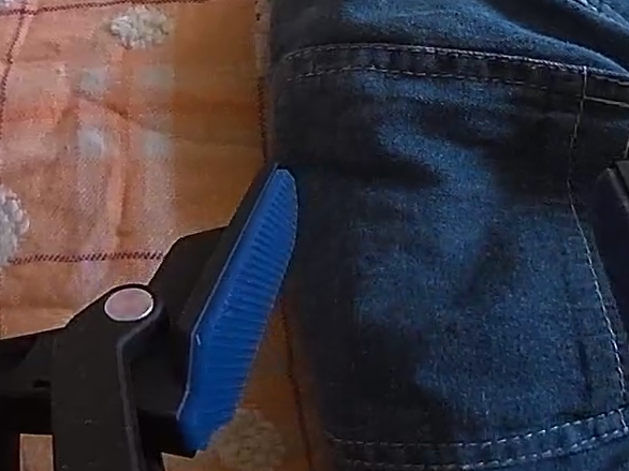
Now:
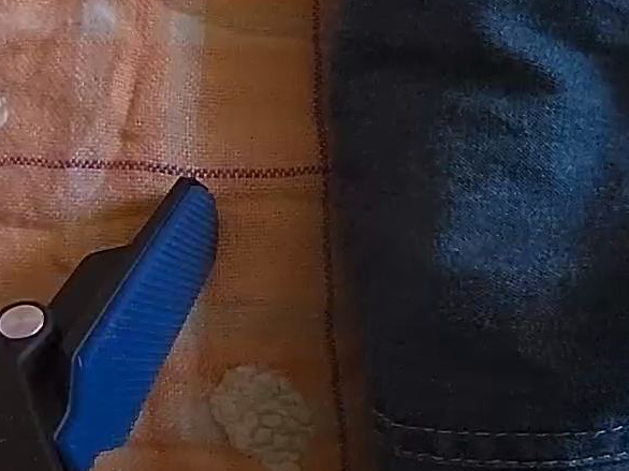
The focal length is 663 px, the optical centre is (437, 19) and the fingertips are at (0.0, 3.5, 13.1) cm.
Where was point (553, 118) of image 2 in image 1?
[439, 205]
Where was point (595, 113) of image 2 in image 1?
[478, 196]
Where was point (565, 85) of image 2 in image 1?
[449, 178]
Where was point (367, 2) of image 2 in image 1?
[292, 124]
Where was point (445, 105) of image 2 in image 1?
[355, 200]
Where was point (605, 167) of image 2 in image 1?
[490, 237]
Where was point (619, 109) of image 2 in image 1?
[502, 191]
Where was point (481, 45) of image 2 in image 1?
[379, 153]
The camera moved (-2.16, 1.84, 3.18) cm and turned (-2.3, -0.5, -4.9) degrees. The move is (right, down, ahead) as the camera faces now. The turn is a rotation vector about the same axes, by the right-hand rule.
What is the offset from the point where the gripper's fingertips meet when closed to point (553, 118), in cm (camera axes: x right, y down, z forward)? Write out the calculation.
Same point in image 1: (439, 205)
Lens distortion: small
Corrected for the turn = (439, 205) rotated by (2.3, 0.5, 4.9) degrees = (430, 176)
Disparity in x = 430 - 553 = -123 px
Pixels from centre = 430 - 437 = -7 px
Depth = (focal length * move right - pixels from centre * move ahead) / disparity = (663 * (-2.16) - (-7) * 3.18) / (-123) = (-1432.08 - (-22.26)) / (-123) = -1409.82 / (-123) = 11.5 cm
Right of the camera = (x - centre x) * depth / focal length = (553 - 437) * 11.5 / 663 = 2.0 cm
Down from the camera = (y - centre y) * depth / focal length = (118 - 19) * 11.5 / 663 = 1.7 cm
From the fingertips = (right, down, depth) - fingertips = (2.0, 1.7, 11.5) - (0.0, 3.5, 13.1) = (2.0, -1.8, -1.6) cm
Between the fingers? no
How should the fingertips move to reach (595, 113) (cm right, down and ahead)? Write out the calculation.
Same point in image 1: (478, 196)
Lens distortion: small
Corrected for the turn = (478, 196) rotated by (2.3, 0.5, 4.9) degrees = (469, 171)
Disparity in x = 469 - 595 = -126 px
Pixels from centre = 469 - 437 = 32 px
Depth = (focal length * move right - pixels from centre * move ahead) / disparity = (663 * (-2.16) - 32 * 3.18) / (-126) = (-1432.08 - 101.76) / (-126) = -1533.84 / (-126) = 12.2 cm
Right of the camera = (x - centre x) * depth / focal length = (595 - 437) * 12.2 / 663 = 2.9 cm
Down from the camera = (y - centre y) * depth / focal length = (113 - 19) * 12.2 / 663 = 1.7 cm
From the fingertips = (right, down, depth) - fingertips = (2.9, 1.7, 12.2) - (0.0, 3.5, 13.1) = (2.9, -1.8, -0.9) cm
Between the fingers? no
